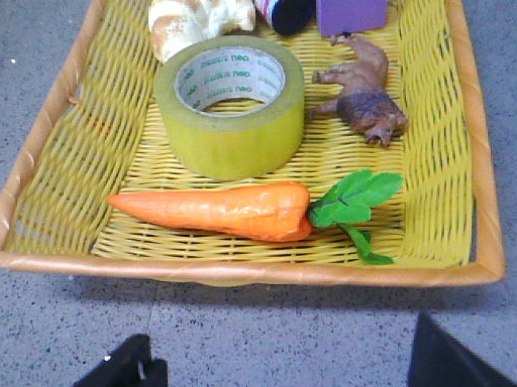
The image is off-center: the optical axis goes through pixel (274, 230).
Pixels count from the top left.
Where is the orange carrot located with respect to the camera? Answer as x, y, z in centimeters, with axes x right, y down, z forward. (-1.0, -1.1, 30.9)
What is the position of the brown toy animal in centimeters, measured from the camera along the axes x right, y down, z forward? (6.7, -9.4, 37.5)
Where does the tape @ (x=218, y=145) lie, in centimeters, relative to the point between the gripper's closed fingertips? Use camera axes x right, y down, z forward. (-4.2, -9.0, 22.7)
What translation, in centimeters, carries the fingertip point onto the dark bottle? Express it along the camera axes: x right, y down, z forward. (0.9, -22.3, 33.2)
